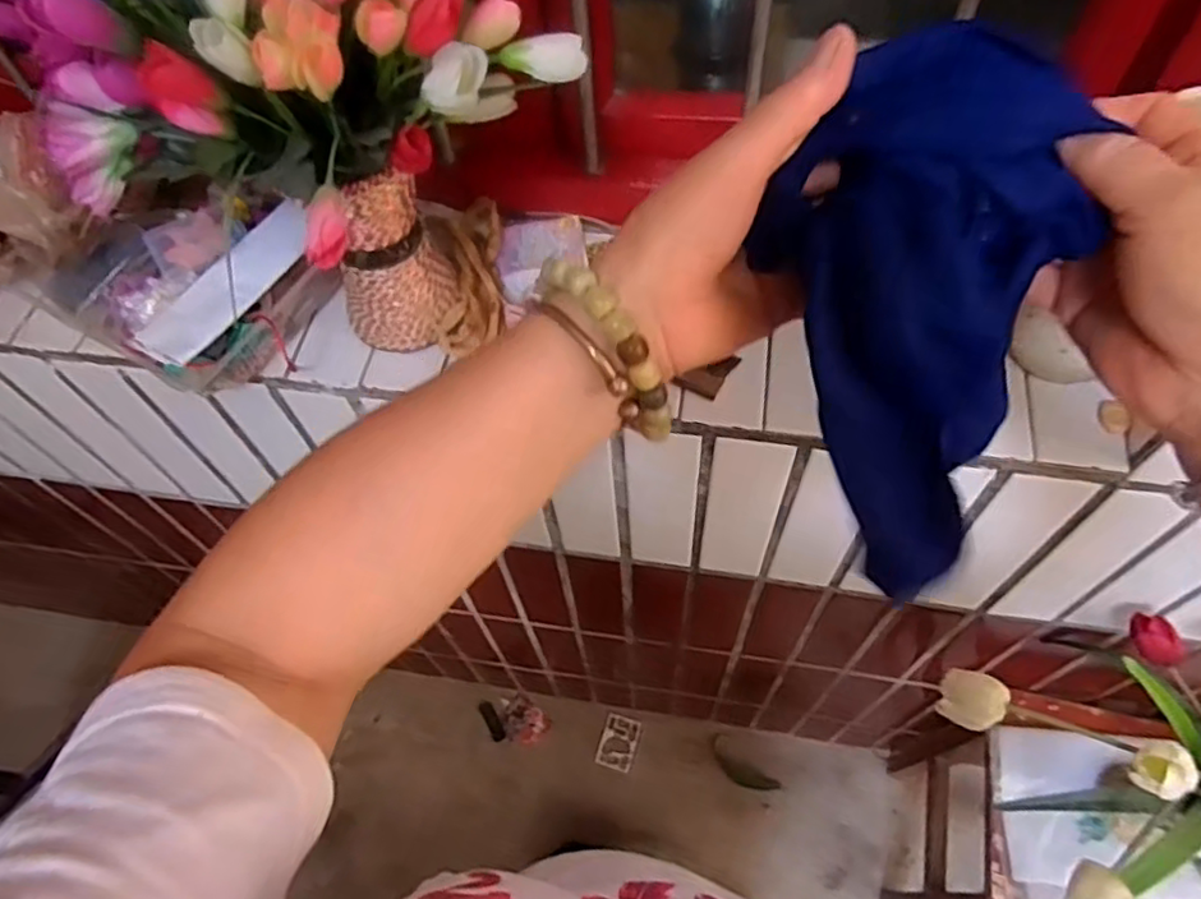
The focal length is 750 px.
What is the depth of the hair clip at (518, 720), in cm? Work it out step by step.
Endpoints: (481, 717), (547, 718)
Physical size ≈ 11.6 cm
Size in the image = √((547 − 481)² + (718 − 717)²) = 66 px
Depth = focal length × physical size / size in the image = 750 × 11.6 / 66 = 131.8 cm
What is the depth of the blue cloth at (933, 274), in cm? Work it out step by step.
Endpoints: (1090, 98), (867, 577)
Physical size ≈ 20.3 cm
Size in the image = √((1090 − 867)² + (577 − 98)²) = 528 px
Depth = focal length × physical size / size in the image = 750 × 20.3 / 528 = 28.8 cm
